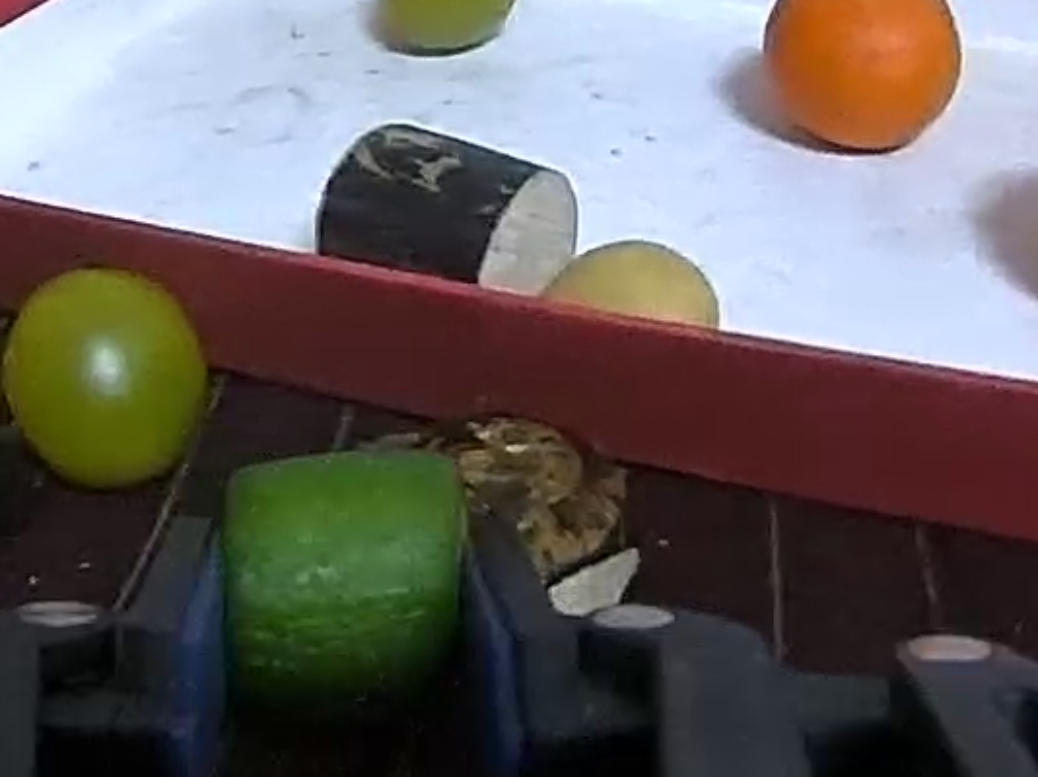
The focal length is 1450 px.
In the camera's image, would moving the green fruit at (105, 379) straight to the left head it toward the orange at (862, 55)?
no
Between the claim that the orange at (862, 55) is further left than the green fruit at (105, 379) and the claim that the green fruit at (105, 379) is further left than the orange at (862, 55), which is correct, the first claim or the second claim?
the second claim
